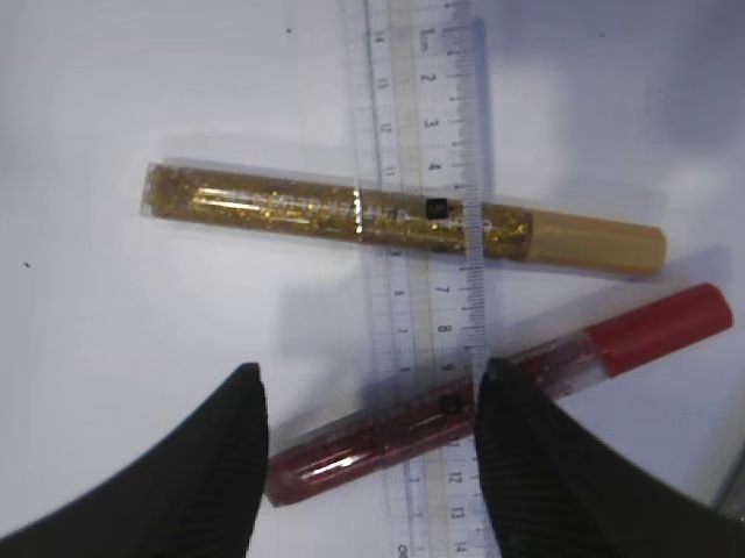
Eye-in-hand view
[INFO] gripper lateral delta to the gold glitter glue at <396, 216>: Right by 7 millimeters.
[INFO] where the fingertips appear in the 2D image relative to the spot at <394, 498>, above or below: Above.
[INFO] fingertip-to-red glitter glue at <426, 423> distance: 37 millimeters.
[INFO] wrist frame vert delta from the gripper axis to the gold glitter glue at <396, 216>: Up by 23 millimeters.
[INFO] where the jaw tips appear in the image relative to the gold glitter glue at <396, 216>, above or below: Below.
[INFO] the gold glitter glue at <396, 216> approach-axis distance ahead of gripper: 34 millimeters.
